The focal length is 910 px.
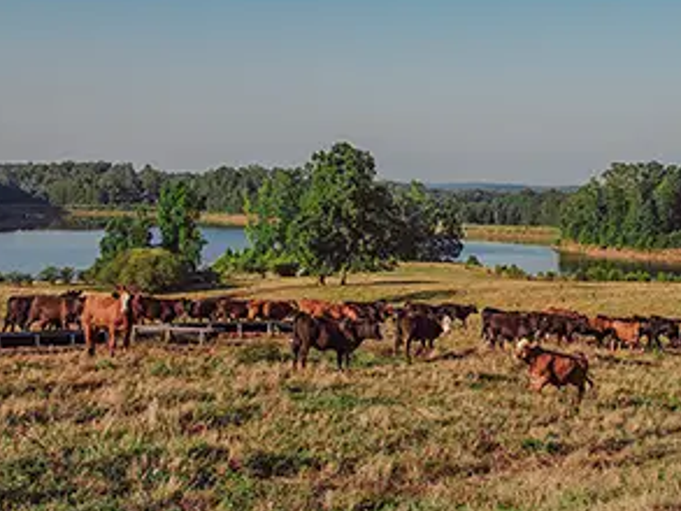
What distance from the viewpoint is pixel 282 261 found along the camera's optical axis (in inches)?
2802

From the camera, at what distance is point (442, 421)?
44.3 ft

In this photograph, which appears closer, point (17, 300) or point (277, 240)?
point (17, 300)

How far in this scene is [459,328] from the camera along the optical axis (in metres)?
32.7

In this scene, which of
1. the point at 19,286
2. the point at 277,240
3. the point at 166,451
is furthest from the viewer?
the point at 277,240

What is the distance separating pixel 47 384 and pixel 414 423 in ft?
20.3

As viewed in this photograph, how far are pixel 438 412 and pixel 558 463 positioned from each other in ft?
8.86

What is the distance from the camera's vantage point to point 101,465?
1061cm

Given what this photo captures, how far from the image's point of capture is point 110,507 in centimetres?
919

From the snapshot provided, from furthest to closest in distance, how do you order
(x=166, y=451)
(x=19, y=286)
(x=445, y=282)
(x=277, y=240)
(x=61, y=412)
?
(x=277, y=240) → (x=445, y=282) → (x=19, y=286) → (x=61, y=412) → (x=166, y=451)

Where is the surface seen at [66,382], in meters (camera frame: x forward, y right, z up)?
(15.72, -4.41, -2.06)

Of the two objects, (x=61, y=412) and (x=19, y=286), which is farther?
(x=19, y=286)

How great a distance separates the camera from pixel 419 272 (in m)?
70.0

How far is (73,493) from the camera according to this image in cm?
963

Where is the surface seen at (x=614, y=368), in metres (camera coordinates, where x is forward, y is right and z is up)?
(21.19, 6.54, -2.71)

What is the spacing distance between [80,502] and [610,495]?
5464 mm

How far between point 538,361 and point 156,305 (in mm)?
14407

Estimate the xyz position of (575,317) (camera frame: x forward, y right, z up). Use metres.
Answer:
(28.02, 7.38, -1.95)

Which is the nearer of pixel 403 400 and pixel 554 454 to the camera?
pixel 554 454

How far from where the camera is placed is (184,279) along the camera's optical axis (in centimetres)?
6944

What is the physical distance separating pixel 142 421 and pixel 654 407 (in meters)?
8.88

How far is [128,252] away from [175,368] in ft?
174

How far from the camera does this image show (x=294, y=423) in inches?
511
